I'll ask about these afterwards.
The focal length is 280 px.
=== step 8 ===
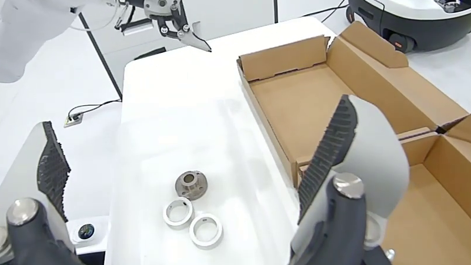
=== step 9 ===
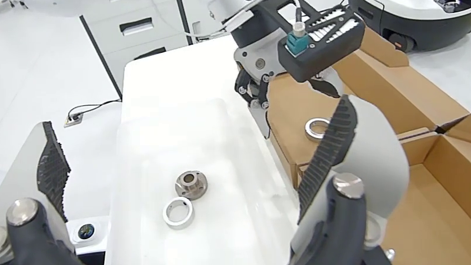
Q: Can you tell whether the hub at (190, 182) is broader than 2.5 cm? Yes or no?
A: yes
